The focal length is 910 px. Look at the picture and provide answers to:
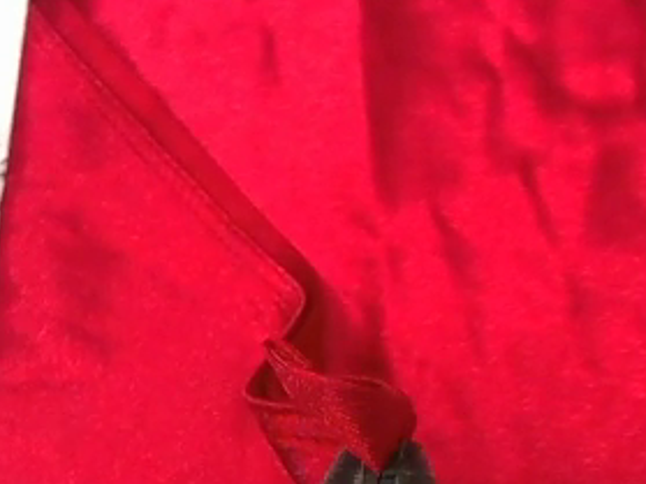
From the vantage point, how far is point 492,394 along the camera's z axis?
8.29 inches

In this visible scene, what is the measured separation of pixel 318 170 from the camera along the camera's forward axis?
258mm

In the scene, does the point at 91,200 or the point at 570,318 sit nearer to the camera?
the point at 570,318

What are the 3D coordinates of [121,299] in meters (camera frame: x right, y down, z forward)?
(-0.056, 0.017, 0.262)

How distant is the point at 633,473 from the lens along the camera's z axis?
0.192 metres

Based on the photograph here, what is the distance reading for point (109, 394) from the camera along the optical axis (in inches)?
9.94

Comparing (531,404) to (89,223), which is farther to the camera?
(89,223)

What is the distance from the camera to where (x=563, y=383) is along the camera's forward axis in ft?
0.677

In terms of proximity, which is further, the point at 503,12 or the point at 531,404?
the point at 503,12

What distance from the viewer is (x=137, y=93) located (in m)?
0.296

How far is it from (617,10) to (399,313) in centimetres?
9.9

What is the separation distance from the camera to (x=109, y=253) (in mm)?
272

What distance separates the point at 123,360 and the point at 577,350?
123mm

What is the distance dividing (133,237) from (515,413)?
0.125m

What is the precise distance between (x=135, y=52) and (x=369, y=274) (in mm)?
118

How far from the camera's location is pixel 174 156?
0.919 ft

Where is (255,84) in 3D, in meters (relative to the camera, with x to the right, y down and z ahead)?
(-0.019, -0.046, 0.279)
